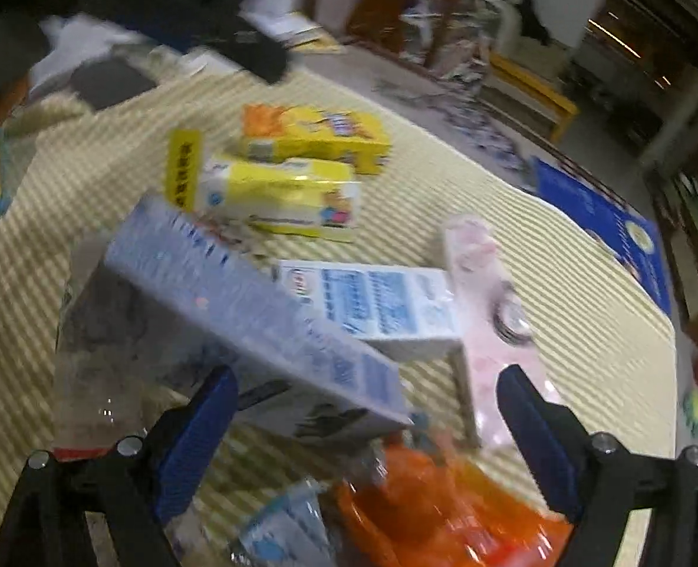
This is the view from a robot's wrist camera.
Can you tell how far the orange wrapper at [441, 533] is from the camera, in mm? 119 mm
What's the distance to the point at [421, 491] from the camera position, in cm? 13.0 cm
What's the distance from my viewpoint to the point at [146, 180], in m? 0.256 m
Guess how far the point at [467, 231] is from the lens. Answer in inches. 9.1 in
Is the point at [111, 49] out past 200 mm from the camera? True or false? true
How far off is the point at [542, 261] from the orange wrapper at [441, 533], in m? 0.282 m
